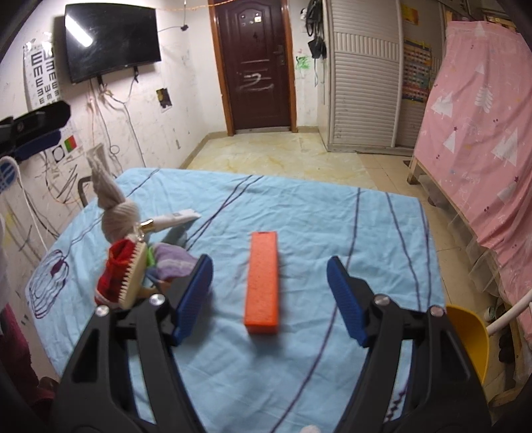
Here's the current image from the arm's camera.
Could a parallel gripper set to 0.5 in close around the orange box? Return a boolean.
false
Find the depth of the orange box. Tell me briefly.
Estimated at 5.1 in.
